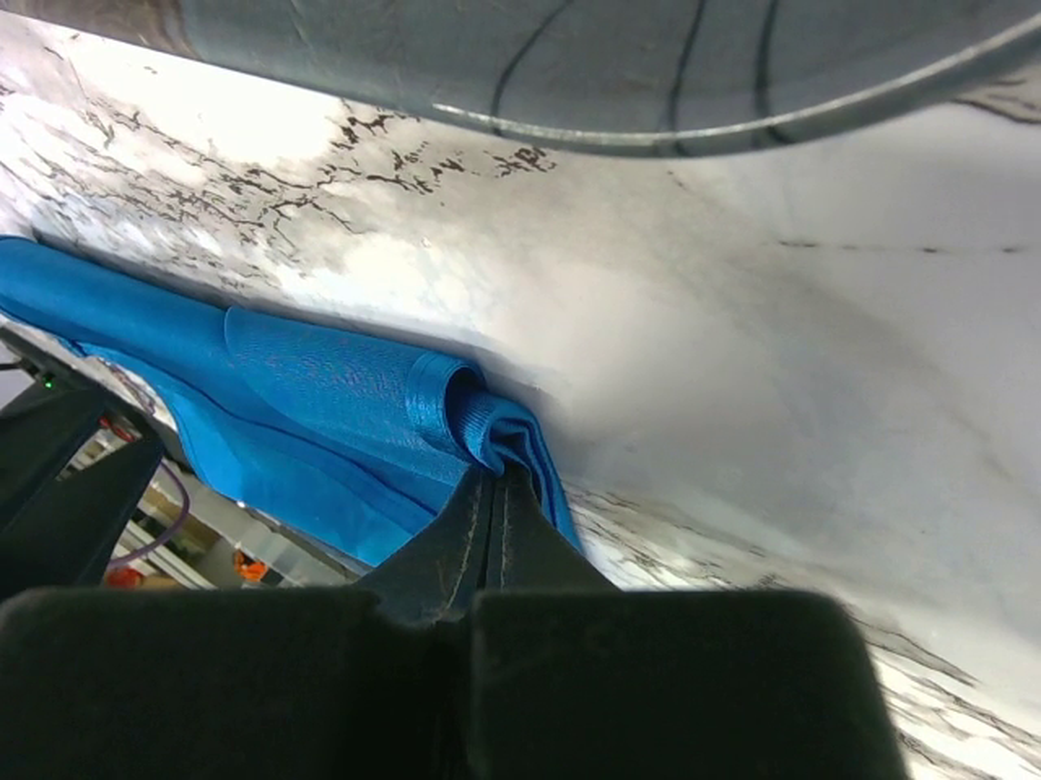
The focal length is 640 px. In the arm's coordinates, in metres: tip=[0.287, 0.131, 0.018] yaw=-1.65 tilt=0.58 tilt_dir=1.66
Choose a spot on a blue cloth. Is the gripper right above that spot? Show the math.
Blue cloth: at (342, 431)
Going straight down, the gripper lands at: (512, 459)
Error right in the image ≈ -0.040 m
Error up in the image ≈ -0.002 m
Image right, in the arm's axes = (cos(yaw), sin(yaw)) = (cos(-1.65), sin(-1.65)) = (-0.079, -0.997)
Image up, in the arm's axes = (-sin(yaw), cos(yaw)) = (0.997, -0.079)
Move = error right × image right + error up × image up = -0.040 × (-0.079, -0.997) + (-0.002) × (0.997, -0.079) = (0.001, 0.040) m
Target = tip + move = (0.287, 0.131) + (0.001, 0.040) = (0.288, 0.171) m
Distance to move = √(0.001² + 0.040²) = 0.040 m
Lined up (within 0.02 m)? 0.040 ≥ 0.02, so no
